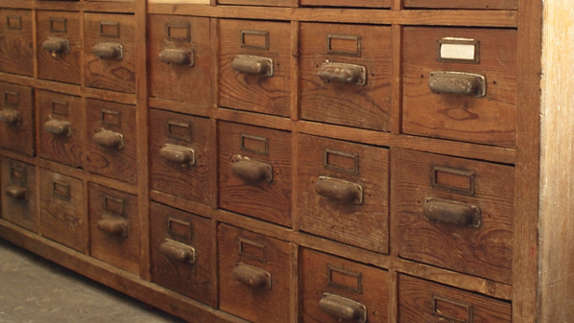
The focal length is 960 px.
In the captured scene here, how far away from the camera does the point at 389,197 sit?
5.50 ft

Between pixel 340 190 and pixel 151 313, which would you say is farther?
pixel 151 313

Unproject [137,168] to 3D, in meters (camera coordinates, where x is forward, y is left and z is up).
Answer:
(2.36, 0.36, -0.01)

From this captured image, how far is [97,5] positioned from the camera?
8.13 ft

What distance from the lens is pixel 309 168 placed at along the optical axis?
184cm

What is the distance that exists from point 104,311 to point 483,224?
117 cm

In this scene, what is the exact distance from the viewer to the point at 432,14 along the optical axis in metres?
1.54

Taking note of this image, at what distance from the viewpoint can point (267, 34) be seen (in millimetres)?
1913

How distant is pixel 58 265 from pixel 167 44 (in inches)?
34.9

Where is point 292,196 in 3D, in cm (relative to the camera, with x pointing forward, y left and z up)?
(189, -1, -7)

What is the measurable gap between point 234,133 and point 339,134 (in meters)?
0.35

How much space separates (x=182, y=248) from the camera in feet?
7.26

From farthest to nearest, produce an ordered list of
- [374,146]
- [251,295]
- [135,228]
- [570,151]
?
[135,228] → [251,295] → [374,146] → [570,151]

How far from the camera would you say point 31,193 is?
2.88m

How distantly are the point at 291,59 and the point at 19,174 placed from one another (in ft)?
4.47

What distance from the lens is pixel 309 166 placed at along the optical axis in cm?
184

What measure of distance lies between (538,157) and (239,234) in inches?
32.2

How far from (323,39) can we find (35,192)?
137cm

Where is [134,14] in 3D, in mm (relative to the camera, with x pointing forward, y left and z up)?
(2336, 365, 356)

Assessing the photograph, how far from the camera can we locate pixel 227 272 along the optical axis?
6.92 ft

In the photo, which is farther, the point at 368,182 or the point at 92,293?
the point at 92,293

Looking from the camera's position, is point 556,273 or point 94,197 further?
point 94,197

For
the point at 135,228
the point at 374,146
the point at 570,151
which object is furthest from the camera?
the point at 135,228
